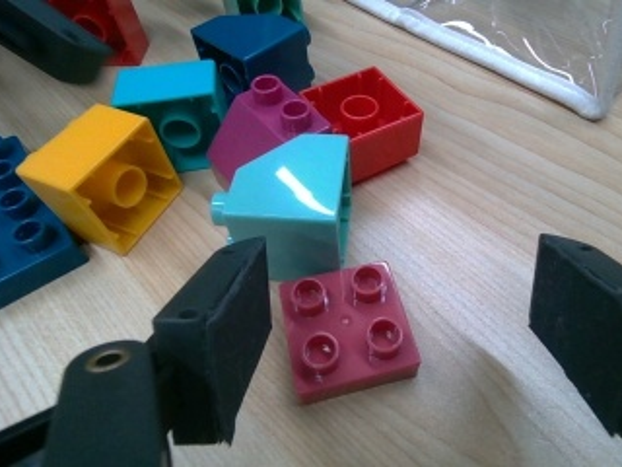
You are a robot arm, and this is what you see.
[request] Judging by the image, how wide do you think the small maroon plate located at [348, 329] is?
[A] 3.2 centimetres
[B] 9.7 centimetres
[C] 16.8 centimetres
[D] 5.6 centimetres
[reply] [A]
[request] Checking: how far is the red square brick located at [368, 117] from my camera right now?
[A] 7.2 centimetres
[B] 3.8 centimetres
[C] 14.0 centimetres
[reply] [C]
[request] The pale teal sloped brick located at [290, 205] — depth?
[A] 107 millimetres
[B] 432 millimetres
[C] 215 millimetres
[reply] [A]
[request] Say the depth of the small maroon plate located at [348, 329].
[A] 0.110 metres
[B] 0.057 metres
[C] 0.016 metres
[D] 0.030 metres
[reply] [A]
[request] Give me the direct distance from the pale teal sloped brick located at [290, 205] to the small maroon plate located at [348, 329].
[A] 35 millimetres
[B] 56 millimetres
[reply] [A]
